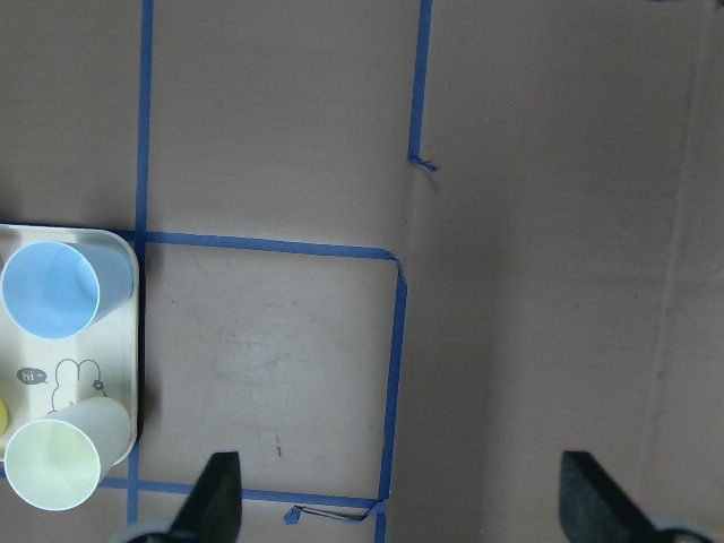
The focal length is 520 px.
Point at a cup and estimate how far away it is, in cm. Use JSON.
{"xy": [61, 453], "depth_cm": 47.3}
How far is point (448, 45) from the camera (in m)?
0.453
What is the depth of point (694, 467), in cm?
49.3
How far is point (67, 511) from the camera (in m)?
0.508
